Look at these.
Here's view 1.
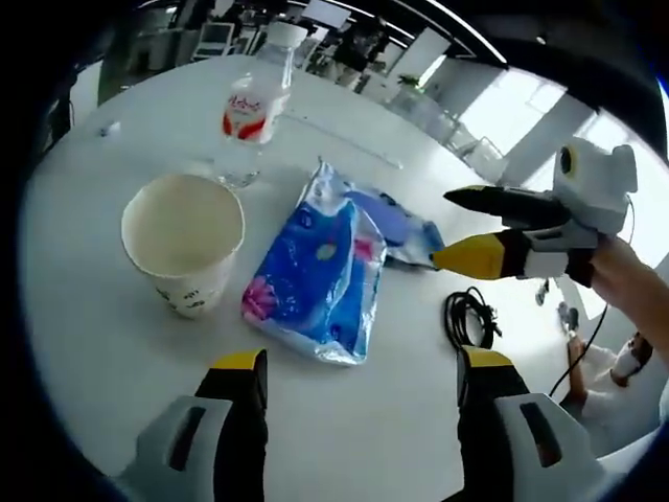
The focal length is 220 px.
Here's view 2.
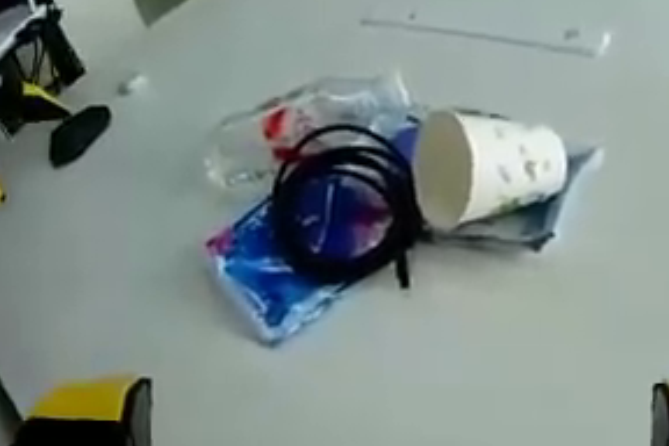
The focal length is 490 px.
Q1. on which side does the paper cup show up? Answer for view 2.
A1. Right

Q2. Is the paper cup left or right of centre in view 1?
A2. Left

